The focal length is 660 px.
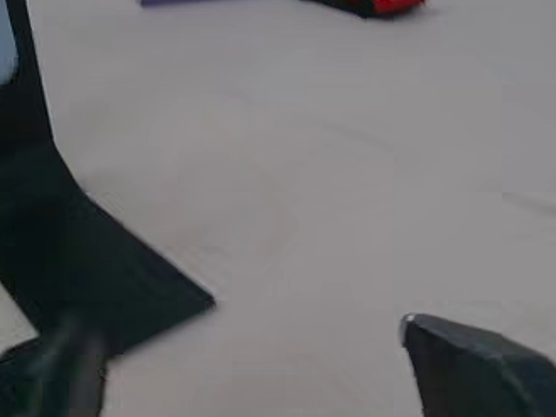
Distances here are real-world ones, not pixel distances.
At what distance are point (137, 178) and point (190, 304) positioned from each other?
9.2 cm

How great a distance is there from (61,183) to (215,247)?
78 mm

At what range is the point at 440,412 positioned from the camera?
90 millimetres

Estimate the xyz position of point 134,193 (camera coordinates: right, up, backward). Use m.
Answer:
(-0.061, 0.006, -0.281)

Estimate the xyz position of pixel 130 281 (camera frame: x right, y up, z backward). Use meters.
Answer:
(-0.051, -0.025, -0.225)

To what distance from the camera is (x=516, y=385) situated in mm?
74

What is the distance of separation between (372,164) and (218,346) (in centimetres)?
12.9

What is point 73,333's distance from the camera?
0.259ft

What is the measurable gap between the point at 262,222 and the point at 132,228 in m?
0.051

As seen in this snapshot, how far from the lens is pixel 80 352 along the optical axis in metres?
0.076

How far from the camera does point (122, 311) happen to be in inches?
8.35

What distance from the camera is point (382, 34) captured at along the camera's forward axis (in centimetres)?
44.8

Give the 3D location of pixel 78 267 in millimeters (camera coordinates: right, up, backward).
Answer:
(-71, -21, -230)

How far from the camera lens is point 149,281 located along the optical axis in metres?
0.225

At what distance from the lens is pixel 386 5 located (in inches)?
18.28

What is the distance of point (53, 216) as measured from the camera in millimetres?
257
